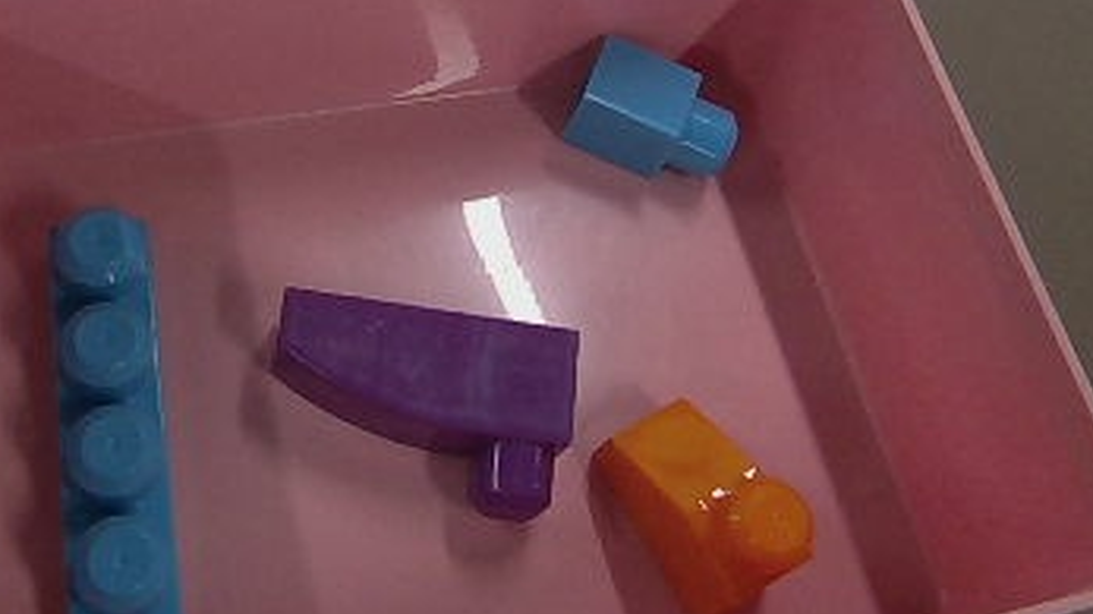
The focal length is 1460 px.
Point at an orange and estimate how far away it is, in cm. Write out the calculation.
Position in the image: (707, 514)
Opposite edges: (651, 414), (765, 587)
Span in pixels = √((765 − 651)² + (587 − 414)²) = 207 px
Physical span ≈ 6.4 cm
Distance from the camera = focal length × physical span / span in pixels = 1460 × 6.4 / 207 = 45.1 cm
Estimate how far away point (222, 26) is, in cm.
46.8
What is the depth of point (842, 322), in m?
0.530
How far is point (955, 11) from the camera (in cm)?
62.2
